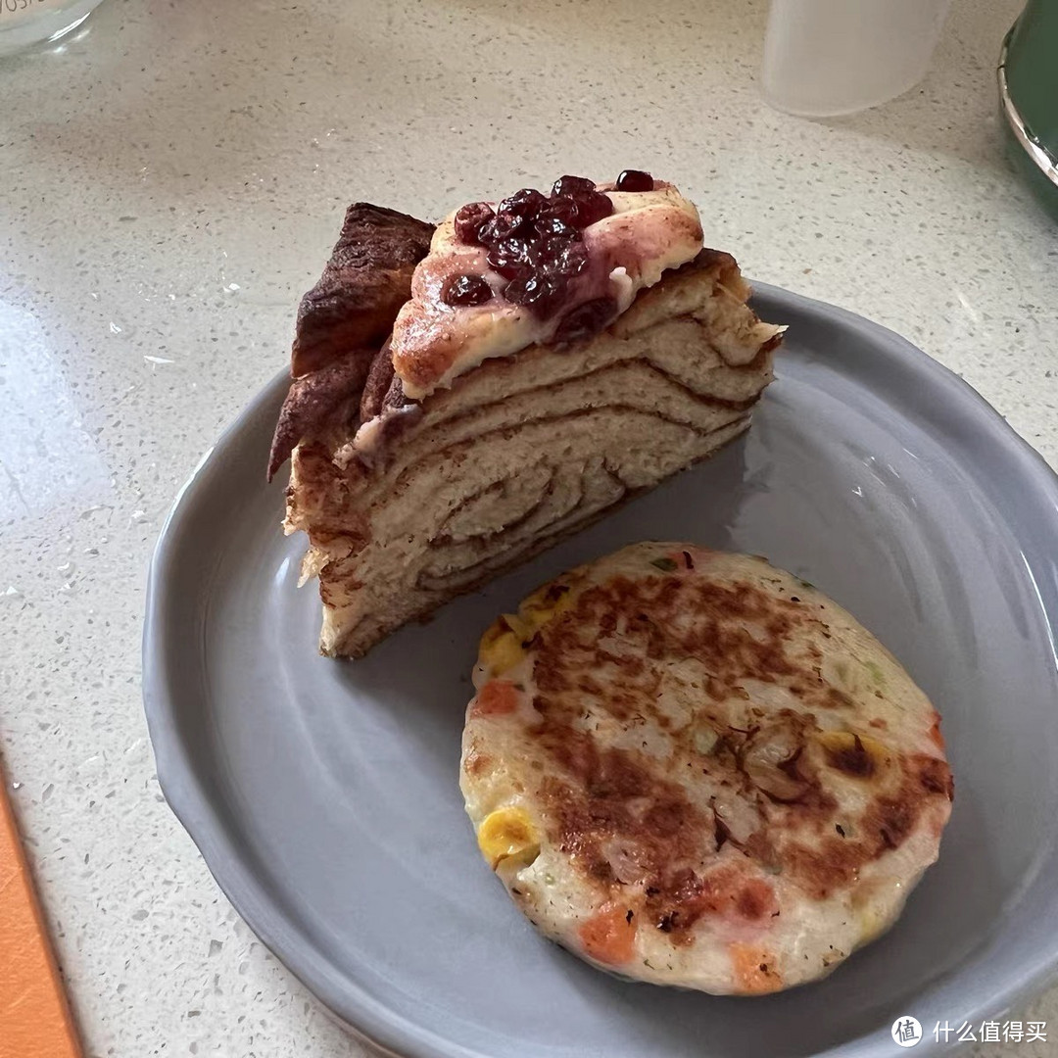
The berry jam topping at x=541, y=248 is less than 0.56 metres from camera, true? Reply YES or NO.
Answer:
YES.
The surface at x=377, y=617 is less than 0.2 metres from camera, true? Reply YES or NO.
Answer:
NO.
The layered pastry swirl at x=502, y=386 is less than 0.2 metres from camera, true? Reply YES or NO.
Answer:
NO.
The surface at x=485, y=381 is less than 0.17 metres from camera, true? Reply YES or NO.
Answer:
NO.
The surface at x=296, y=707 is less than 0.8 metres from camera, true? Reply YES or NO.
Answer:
YES.
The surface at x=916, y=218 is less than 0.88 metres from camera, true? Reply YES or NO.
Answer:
YES.
